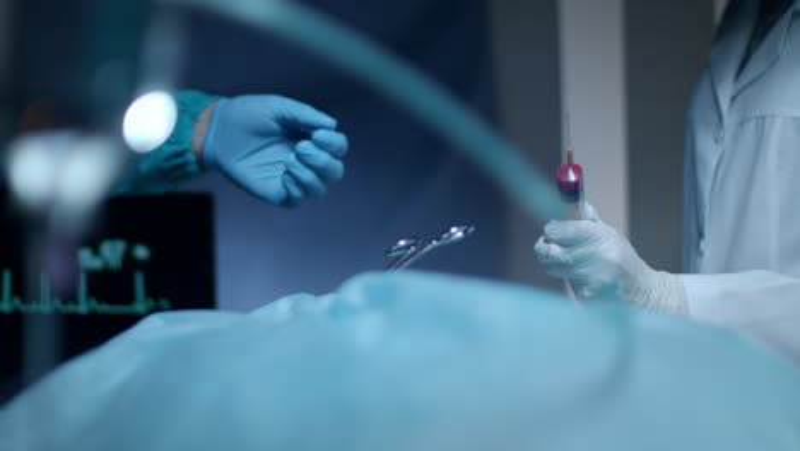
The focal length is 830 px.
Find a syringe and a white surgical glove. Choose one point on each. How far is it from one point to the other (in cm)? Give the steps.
Syringe: pixel (570, 188), depth ≈ 72.3 cm
White surgical glove: pixel (605, 265), depth ≈ 74.0 cm
Gap in the image plane ≈ 7.7 cm
Depth gap = 74.0 − 72.3 = 1.7 cm
Distance = √(gap in the image plane² + depth gap²) = √(7.7² + 1.7²) = 7.9 cm
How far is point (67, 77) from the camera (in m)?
0.60
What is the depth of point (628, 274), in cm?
75.1
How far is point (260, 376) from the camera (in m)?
0.46
